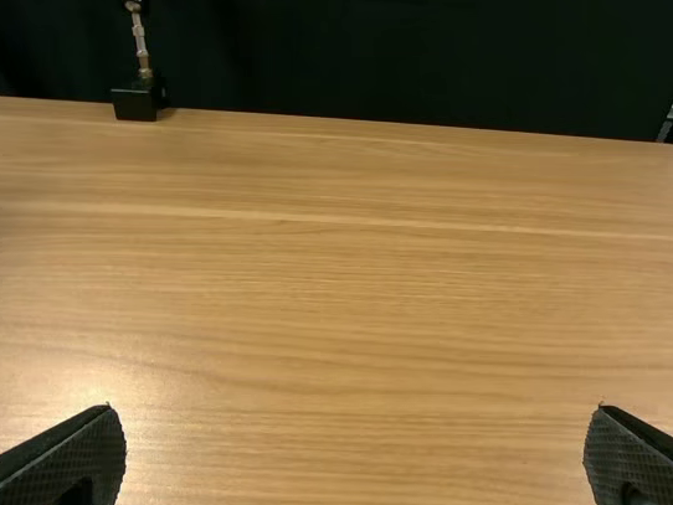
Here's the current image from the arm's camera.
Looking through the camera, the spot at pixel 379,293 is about 13.5 inches away.
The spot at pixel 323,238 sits 15.5 inches from the camera.
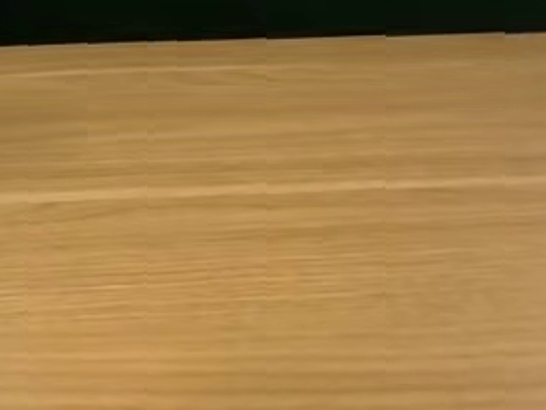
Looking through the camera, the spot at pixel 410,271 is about 14.8 inches away.
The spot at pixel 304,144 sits 18.7 inches from the camera.
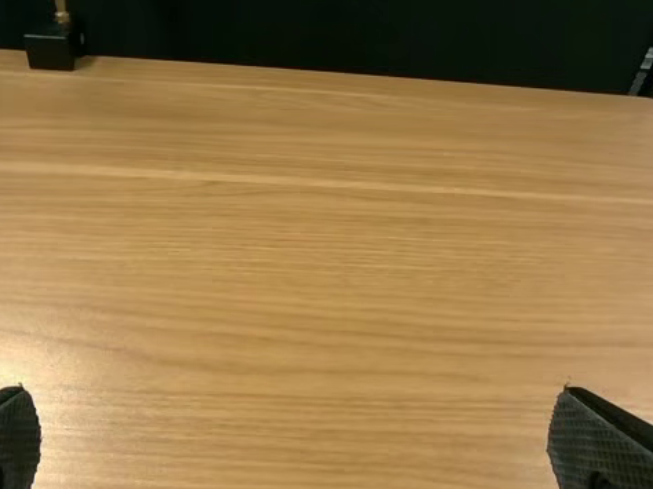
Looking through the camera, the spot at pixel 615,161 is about 19.9 inches away.
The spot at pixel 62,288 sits 11.8 inches from the camera.
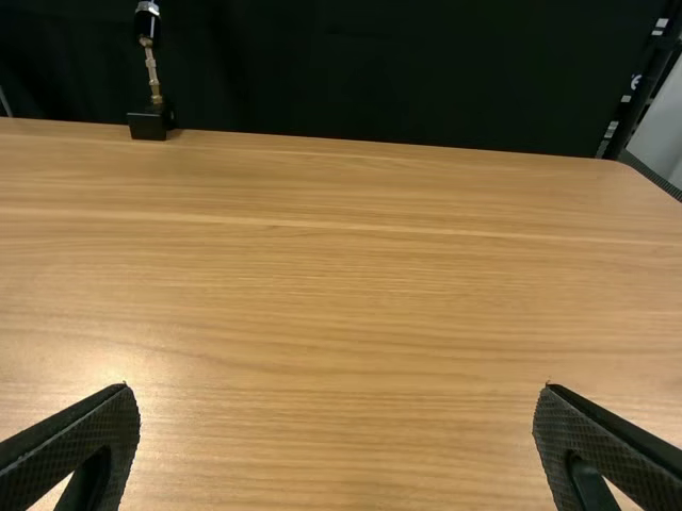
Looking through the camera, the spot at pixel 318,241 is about 15.5 inches away.
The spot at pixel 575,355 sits 12.0 inches from the camera.
